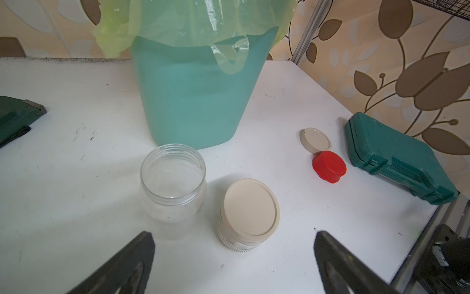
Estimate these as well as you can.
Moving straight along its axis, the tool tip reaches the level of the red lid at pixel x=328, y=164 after 25.1 centimetres.
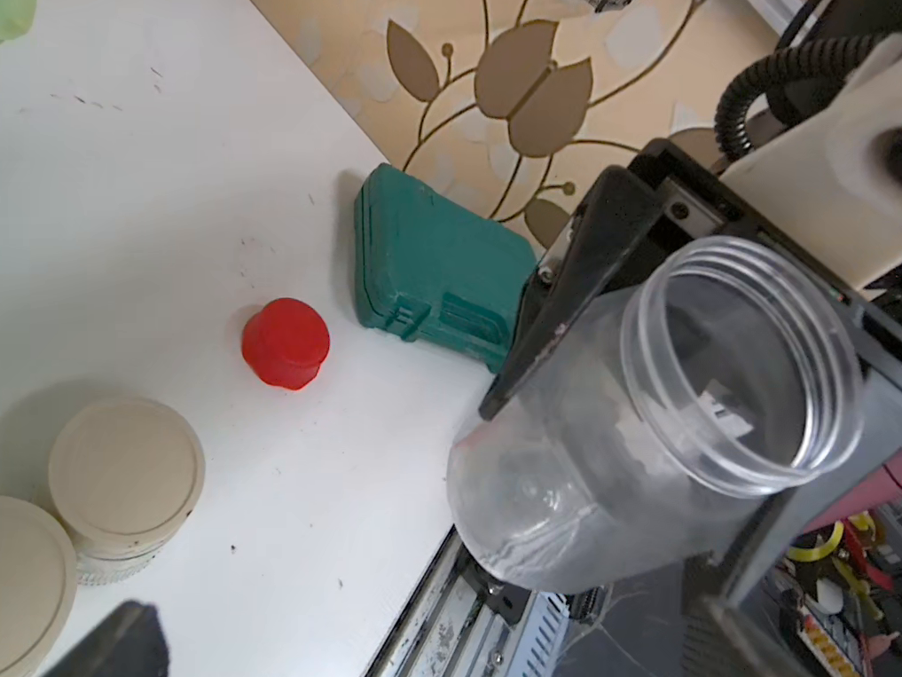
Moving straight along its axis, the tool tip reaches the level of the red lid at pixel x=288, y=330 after 36.0 centimetres.
